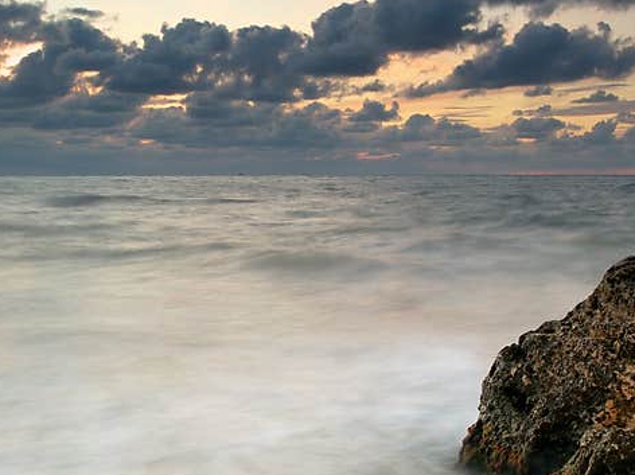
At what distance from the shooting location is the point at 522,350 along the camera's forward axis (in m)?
5.53

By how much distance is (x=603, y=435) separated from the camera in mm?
4711

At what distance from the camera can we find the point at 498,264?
20388 mm

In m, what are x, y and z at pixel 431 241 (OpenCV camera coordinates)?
(3.65, 0.14, 25.99)

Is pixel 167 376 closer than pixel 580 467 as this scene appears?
No

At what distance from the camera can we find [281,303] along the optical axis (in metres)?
15.0

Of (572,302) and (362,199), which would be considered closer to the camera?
(572,302)

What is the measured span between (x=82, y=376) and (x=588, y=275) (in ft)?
42.2

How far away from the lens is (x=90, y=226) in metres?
35.2

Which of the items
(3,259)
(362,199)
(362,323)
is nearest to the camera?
(362,323)

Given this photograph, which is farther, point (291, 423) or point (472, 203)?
point (472, 203)

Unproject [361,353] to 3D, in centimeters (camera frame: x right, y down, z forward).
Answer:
(58, 154, 1069)

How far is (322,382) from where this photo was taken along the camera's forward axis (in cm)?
918

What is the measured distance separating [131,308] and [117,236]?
16.0 metres

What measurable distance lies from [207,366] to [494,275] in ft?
33.2

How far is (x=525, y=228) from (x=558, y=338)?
2511 centimetres

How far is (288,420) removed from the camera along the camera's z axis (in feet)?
25.5

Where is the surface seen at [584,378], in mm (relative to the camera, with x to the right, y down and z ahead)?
(1708, 902, 5057)

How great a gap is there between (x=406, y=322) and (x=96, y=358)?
4880 mm

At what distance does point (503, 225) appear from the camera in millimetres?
31419

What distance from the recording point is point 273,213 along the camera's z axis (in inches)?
1760

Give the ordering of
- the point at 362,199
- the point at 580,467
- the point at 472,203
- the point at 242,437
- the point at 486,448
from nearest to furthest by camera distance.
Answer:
the point at 580,467 < the point at 486,448 < the point at 242,437 < the point at 472,203 < the point at 362,199

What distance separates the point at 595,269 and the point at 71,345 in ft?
42.9
